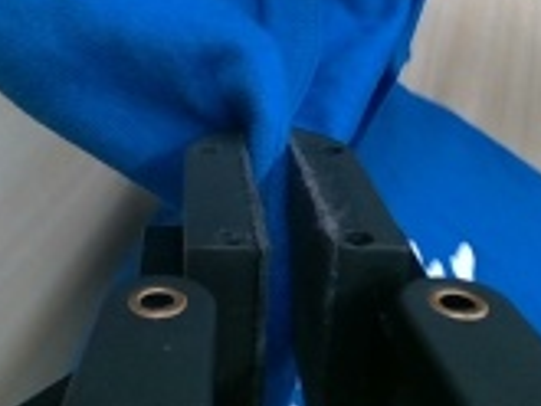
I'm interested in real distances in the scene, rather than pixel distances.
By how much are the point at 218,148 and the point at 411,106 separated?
0.851 feet

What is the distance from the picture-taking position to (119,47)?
0.120m

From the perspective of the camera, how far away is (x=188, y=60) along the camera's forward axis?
0.121m

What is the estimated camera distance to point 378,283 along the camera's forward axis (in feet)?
0.264

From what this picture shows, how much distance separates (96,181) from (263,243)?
175 mm

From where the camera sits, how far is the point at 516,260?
327mm

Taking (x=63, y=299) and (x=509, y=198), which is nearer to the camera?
(x=63, y=299)

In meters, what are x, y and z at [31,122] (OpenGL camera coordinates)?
(-0.085, 0.028, -0.244)

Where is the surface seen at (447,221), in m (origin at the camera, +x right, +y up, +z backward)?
(0.076, -0.007, -0.319)

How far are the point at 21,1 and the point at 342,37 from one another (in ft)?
0.344

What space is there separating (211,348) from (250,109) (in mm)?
64

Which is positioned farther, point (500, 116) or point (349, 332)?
point (500, 116)

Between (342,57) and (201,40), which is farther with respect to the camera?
(342,57)

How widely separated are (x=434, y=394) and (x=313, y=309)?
24 millimetres

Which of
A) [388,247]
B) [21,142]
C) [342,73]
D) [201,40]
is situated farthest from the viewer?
[21,142]

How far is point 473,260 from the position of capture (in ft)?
1.028

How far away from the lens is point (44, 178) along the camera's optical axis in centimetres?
23.4

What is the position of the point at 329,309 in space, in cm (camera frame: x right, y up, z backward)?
(0.6, -1.2, -8.1)

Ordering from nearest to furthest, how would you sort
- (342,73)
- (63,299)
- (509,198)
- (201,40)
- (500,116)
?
1. (201,40)
2. (342,73)
3. (63,299)
4. (509,198)
5. (500,116)

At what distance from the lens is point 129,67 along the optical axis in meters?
0.123

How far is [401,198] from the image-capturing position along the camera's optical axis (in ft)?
1.028

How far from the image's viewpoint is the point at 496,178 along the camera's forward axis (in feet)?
1.162

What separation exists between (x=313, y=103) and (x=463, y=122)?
20.3cm
